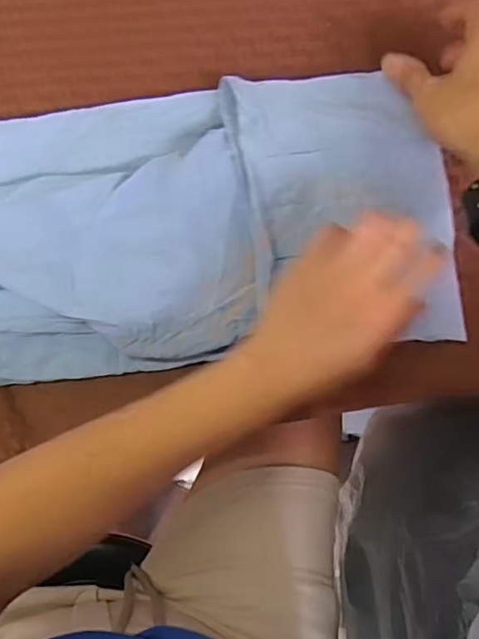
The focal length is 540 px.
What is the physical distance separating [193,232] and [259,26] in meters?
0.20

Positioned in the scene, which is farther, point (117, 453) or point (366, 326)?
point (366, 326)

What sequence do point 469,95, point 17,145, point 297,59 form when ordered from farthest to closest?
1. point 297,59
2. point 17,145
3. point 469,95

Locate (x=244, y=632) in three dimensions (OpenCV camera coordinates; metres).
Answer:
(0.005, 0.276, 0.449)

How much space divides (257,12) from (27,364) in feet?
1.16

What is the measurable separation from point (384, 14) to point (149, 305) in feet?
1.03

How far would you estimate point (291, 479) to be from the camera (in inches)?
19.39

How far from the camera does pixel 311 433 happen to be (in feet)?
1.71

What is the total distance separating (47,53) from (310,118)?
0.23 m

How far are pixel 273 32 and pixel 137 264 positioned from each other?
23.7 cm

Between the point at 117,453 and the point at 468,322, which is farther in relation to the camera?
the point at 468,322

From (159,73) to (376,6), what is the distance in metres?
0.19

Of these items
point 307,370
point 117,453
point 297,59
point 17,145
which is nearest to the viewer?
point 117,453

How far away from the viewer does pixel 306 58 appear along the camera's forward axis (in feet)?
1.59

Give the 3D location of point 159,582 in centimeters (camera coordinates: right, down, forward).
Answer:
(-7.8, 25.9, 49.9)

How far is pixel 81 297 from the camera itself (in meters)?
0.40

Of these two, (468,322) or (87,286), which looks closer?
(87,286)

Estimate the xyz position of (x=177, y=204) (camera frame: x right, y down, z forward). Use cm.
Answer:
(-4.9, -8.5, 41.9)

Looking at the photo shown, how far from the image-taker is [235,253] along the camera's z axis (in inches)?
16.53

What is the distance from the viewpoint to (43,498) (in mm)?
276

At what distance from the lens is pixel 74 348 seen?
42.4cm

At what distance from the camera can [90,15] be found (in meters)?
0.48

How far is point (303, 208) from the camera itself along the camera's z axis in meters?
0.43
